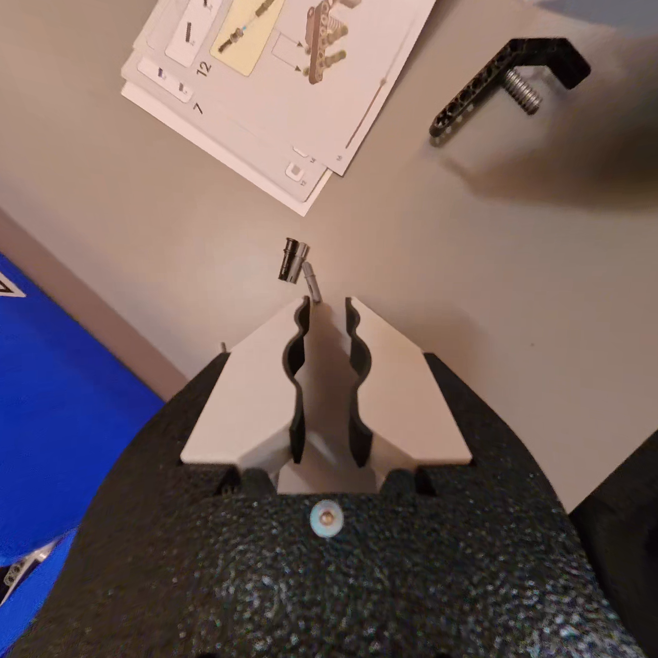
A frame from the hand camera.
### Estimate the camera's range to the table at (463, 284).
161 millimeters or so.

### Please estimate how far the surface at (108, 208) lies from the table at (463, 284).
It comes to 214 millimeters.

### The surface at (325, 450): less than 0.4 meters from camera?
Yes

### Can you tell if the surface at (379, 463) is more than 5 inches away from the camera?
No

